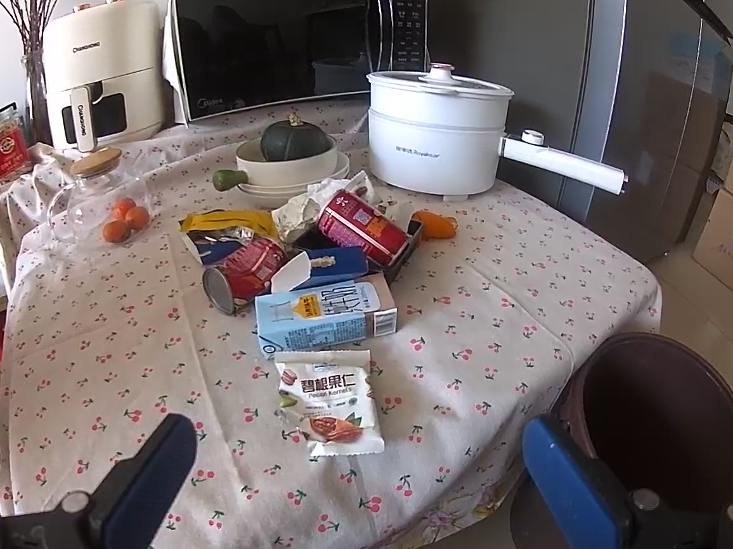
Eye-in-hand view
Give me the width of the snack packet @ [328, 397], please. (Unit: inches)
The snack packet @ [328, 397]: about 2.8 inches.
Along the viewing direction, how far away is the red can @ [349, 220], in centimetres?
36.5 centimetres.
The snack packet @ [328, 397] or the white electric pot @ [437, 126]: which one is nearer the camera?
Should be the snack packet.
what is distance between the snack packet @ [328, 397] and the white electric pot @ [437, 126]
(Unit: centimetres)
approx 40.1 centimetres
